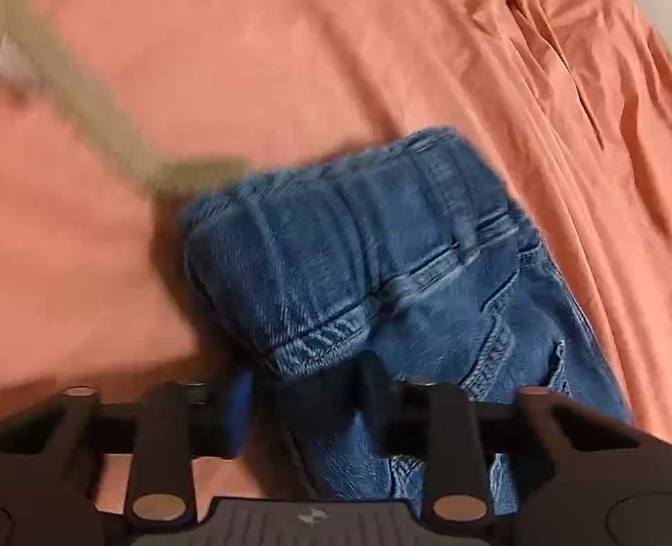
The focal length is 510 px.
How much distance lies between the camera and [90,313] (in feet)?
0.40

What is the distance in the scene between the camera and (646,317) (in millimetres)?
483

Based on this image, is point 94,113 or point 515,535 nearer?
point 515,535

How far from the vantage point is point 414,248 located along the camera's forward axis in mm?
182

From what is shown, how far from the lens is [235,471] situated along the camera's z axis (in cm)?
13.3

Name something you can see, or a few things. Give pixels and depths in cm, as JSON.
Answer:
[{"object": "orange bedsheet", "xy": [103, 19], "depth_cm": 15.1}]

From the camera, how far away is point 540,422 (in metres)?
0.08

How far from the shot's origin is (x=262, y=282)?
0.474 ft

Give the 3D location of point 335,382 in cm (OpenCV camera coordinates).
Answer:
(0.0, 3.0, 13.9)

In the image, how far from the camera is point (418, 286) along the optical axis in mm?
174

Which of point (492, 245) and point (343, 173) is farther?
point (492, 245)

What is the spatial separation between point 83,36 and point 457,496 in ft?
0.55

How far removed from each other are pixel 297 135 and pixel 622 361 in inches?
13.47

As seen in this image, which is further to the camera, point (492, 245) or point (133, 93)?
point (492, 245)

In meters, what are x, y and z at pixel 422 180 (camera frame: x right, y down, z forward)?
(0.035, -0.037, 0.205)

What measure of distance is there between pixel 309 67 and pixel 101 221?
0.13 m

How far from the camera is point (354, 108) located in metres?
0.23

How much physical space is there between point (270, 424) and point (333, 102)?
5.82 inches
